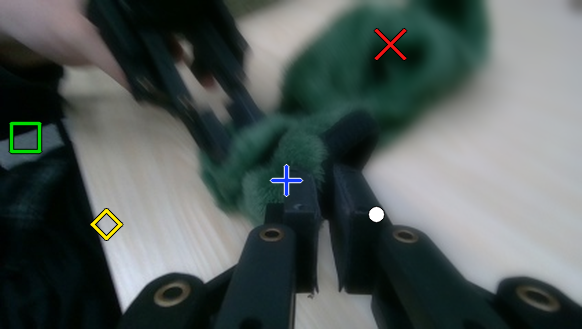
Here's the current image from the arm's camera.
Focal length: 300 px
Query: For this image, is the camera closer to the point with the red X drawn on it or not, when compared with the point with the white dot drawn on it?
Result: No.
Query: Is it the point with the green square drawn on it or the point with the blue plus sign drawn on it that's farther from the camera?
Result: The point with the green square drawn on it.
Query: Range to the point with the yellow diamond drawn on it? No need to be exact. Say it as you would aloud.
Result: Twenty-one centimetres.
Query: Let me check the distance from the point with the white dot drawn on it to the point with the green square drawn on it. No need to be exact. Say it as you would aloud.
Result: One hundred forty-two centimetres.
